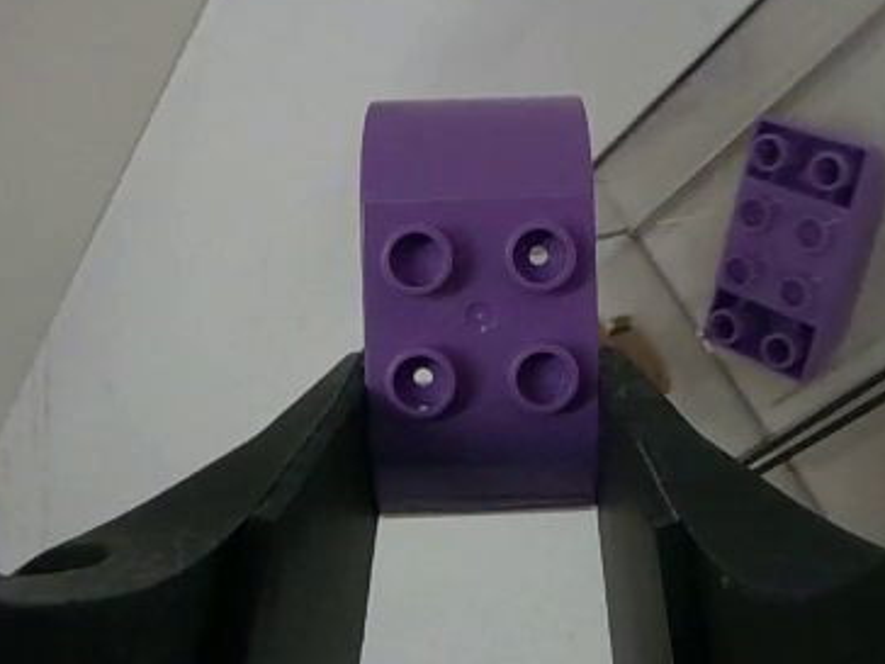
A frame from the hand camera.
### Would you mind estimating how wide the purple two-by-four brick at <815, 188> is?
35 millimetres

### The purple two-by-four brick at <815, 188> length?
60 millimetres

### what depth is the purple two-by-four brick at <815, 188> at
240 millimetres

